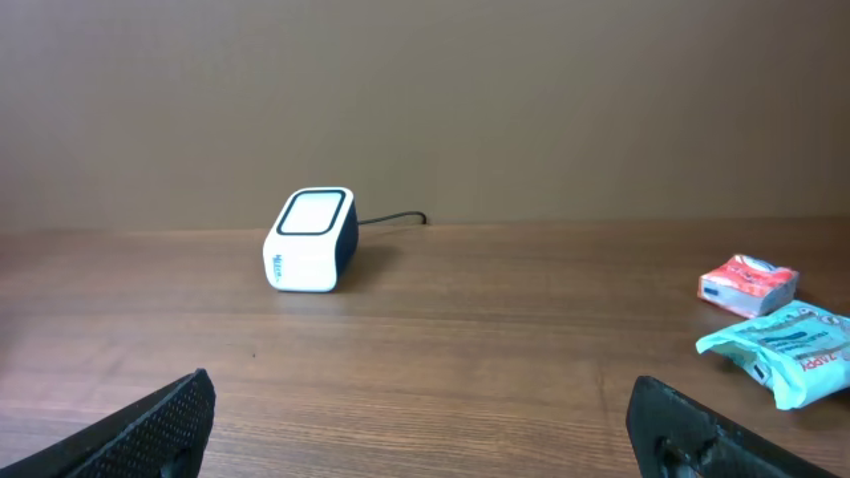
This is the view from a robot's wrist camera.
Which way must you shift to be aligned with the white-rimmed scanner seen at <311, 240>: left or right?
Left
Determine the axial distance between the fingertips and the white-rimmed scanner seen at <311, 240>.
363 mm
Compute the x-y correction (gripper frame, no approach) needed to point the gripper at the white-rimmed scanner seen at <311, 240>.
Left by 125 mm, down by 132 mm
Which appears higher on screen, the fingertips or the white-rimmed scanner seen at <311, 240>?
The white-rimmed scanner seen at <311, 240>
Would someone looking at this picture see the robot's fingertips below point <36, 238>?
Yes
